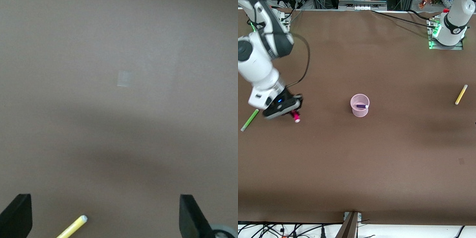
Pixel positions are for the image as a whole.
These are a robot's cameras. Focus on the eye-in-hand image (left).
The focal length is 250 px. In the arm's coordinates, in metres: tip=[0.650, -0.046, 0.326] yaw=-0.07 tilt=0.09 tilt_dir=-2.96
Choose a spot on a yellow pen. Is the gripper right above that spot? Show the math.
Yellow pen: at (63, 235)
Where the gripper would land: (131, 117)
Gap right in the picture ≈ -0.146 m
Gap up in the picture ≈ -0.247 m
Picture right, in the arm's axes = (cos(yaw), sin(yaw)) = (cos(-0.07), sin(-0.07)) = (0.998, -0.070)
Picture up, in the arm's axes = (-sin(yaw), cos(yaw)) = (0.070, 0.998)
Move = gap right × picture right + gap up × picture up = -0.146 × (0.998, -0.070) + (-0.247) × (0.070, 0.998) = (-0.163, -0.236) m
Target = tip + move = (0.650, -0.046) + (-0.163, -0.236) = (0.487, -0.282) m
Length of the move = √((-0.163)² + (-0.236)²) = 0.287 m
Lined up (within 0.02 m)? 0.287 ≥ 0.02, so no
